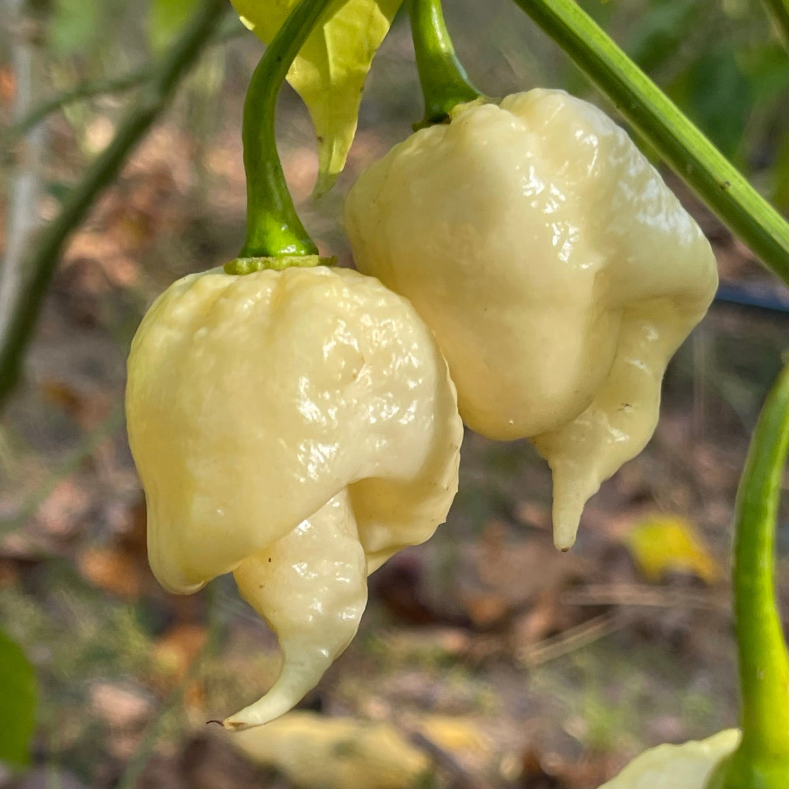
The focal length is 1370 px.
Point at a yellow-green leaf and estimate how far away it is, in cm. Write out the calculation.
Pixel: (670, 549)
Opposite edges: (628, 533), (719, 569)
Size in the image = sqrt((719 - 628)^2 + (569 - 533)^2) = 98 px
True size ≈ 3.6 cm
Distance = focal length * true size / size in the image = 1370 * 3.6 / 98 = 50.3 cm
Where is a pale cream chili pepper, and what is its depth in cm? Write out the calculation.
Pixel: (541, 276)
Opposite edges: (456, 109), (633, 456)
Size in the image = sqrt((633 - 456)^2 + (456 - 109)^2) = 390 px
True size ≈ 5.4 cm
Distance = focal length * true size / size in the image = 1370 * 5.4 / 390 = 19.0 cm
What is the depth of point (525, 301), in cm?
18.6
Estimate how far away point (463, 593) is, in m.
0.473
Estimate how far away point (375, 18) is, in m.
0.204
